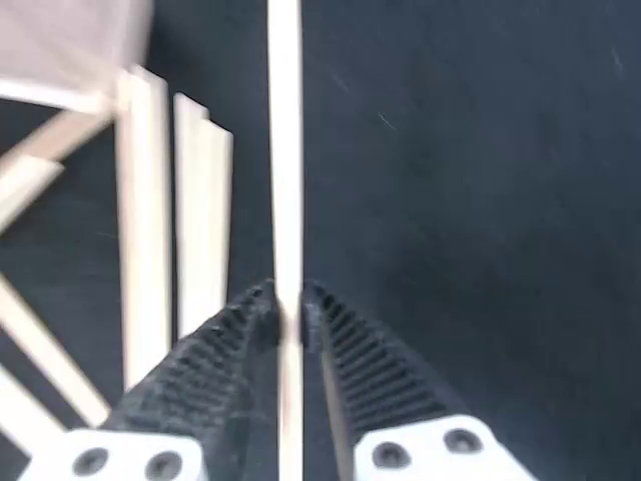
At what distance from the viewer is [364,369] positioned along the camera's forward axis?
3.88 inches

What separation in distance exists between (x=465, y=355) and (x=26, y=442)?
0.638 feet

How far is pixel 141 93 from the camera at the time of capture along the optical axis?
217 millimetres

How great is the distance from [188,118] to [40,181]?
0.239 feet

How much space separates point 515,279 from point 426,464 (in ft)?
0.53

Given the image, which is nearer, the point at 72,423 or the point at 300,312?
the point at 300,312

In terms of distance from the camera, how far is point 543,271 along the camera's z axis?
0.22 meters

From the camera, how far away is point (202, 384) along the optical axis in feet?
0.30

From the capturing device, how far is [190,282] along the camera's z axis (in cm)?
20.6

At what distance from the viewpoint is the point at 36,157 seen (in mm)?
210

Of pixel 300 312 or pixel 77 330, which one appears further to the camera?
pixel 77 330

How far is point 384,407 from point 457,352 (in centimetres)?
13.3

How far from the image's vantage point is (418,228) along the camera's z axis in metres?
0.22

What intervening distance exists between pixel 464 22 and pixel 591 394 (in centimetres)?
18.9

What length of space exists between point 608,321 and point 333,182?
145 millimetres

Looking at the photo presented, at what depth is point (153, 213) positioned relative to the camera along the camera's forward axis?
8.24 inches

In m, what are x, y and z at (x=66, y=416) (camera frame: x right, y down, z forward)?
(-0.107, 0.078, 0.196)

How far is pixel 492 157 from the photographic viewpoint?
223 mm

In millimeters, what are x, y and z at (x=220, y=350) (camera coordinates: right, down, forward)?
(-21, 26, 101)

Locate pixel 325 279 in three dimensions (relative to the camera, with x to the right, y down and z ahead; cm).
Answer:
(0.5, 2.1, 21.1)

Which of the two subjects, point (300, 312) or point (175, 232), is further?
point (175, 232)
